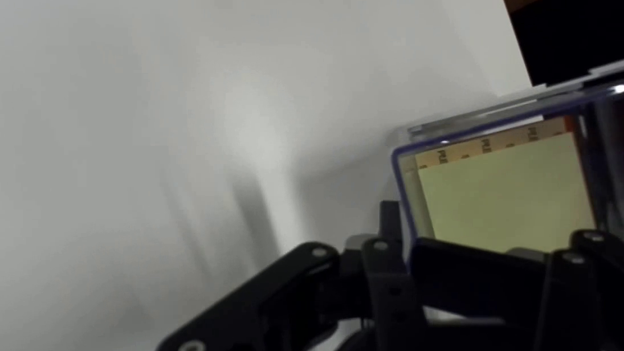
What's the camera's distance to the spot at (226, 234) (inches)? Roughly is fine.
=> It's roughly 7 in from the lens.
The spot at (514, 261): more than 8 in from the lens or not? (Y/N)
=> N.
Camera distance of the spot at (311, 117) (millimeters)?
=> 214 mm or so.
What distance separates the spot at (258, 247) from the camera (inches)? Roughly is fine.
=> The depth is 7 in.
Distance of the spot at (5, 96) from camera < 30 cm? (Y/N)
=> Y.
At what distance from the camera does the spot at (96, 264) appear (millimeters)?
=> It's about 152 mm away.
